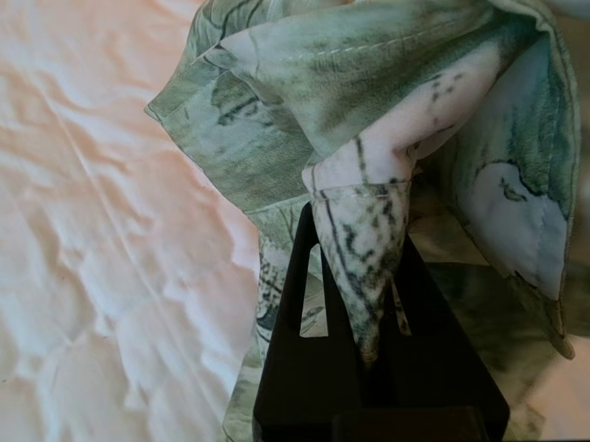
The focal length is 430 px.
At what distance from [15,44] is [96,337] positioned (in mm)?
306

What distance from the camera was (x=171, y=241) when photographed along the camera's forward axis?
37.6 centimetres

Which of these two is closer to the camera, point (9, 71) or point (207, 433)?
point (207, 433)

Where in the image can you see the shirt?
(362, 247)

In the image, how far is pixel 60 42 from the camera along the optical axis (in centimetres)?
43.1

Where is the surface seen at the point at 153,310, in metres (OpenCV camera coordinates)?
(-0.118, 0.075, 0.355)

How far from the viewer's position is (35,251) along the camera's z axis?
0.360 m

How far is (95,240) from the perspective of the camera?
36.9 centimetres

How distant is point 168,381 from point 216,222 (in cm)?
13.9

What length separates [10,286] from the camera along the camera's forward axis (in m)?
0.349

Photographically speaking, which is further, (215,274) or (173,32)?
(173,32)

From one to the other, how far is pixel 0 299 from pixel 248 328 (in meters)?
0.201

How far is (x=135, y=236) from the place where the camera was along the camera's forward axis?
0.374 metres

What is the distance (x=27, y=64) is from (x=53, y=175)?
12.6 centimetres

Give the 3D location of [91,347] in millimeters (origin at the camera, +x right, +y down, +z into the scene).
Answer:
(-164, 102, 340)

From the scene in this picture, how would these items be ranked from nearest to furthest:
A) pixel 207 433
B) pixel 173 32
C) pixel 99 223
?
pixel 207 433 < pixel 99 223 < pixel 173 32

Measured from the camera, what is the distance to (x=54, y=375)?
33.1 cm

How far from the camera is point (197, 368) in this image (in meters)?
0.343
